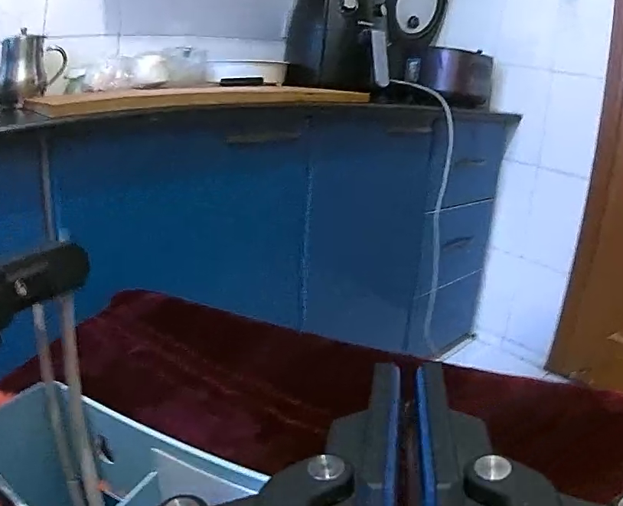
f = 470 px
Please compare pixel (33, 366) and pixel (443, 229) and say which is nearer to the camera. pixel (33, 366)
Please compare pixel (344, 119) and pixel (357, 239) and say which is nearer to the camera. pixel (344, 119)
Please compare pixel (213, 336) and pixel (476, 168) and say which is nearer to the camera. pixel (213, 336)
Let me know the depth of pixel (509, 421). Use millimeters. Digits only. 326
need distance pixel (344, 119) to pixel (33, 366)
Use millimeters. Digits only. 699
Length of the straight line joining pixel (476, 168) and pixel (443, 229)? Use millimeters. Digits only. 207
